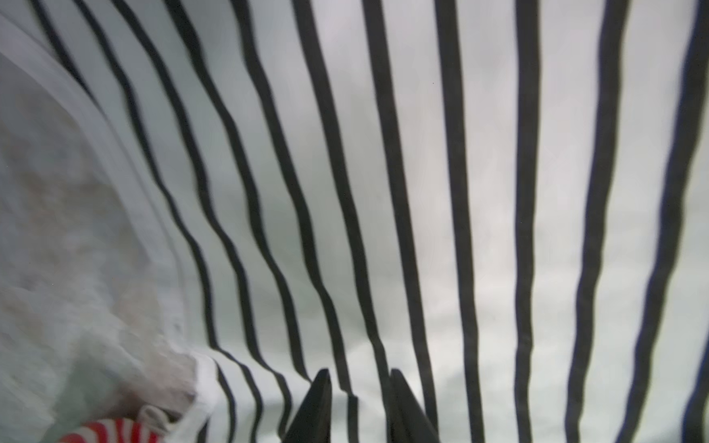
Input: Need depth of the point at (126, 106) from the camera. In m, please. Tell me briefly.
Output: 0.10 m or so.
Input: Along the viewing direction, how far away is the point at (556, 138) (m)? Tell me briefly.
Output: Its depth is about 0.08 m.
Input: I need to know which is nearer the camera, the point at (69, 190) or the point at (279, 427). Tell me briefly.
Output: That would be the point at (69, 190).
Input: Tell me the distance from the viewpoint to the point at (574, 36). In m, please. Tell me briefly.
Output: That's 0.07 m.
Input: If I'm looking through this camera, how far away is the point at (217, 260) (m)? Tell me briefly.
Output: The camera is 0.12 m from the point at (217, 260).
